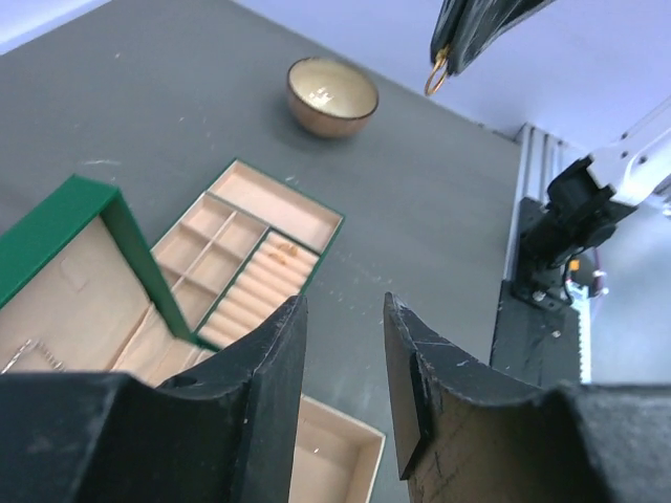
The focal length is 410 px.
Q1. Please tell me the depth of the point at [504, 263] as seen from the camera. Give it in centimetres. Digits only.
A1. 56.4

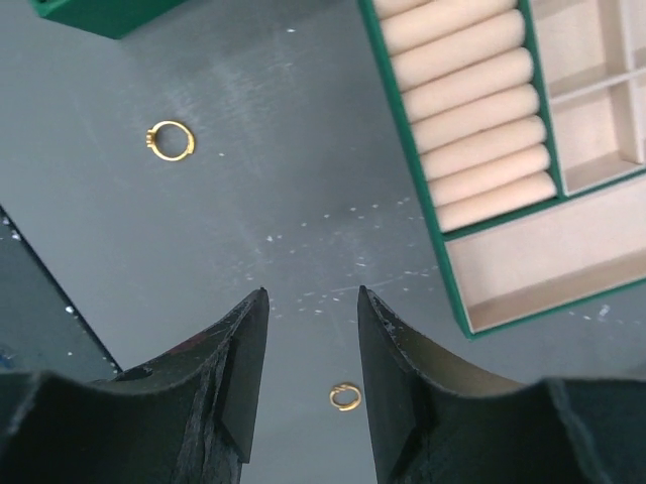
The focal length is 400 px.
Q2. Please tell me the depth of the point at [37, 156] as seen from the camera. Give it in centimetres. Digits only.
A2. 21.8

